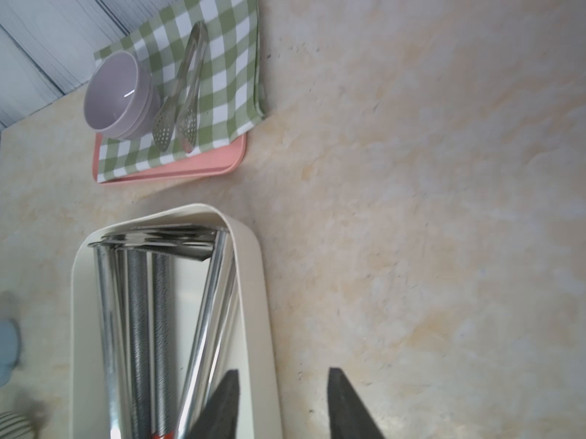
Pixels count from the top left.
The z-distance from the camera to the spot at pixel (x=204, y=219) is 27.9 cm.
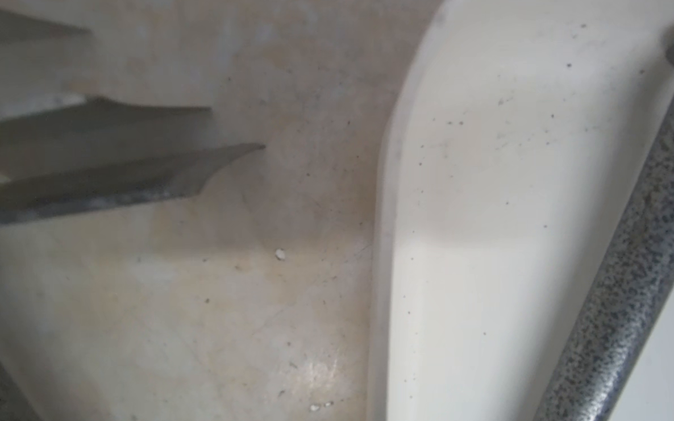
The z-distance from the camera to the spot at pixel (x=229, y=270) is 14.3 cm.
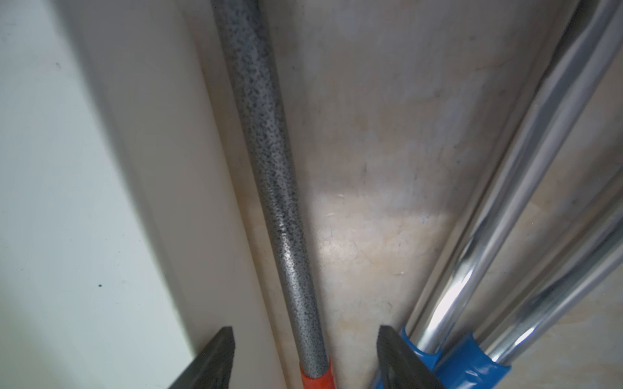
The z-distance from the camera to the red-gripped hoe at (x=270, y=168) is 10.6 cm.
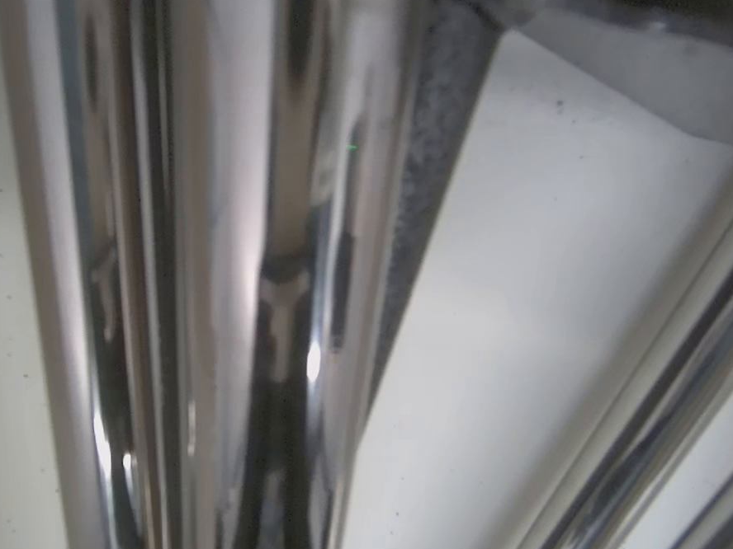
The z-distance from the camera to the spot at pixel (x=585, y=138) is 15.3 cm.
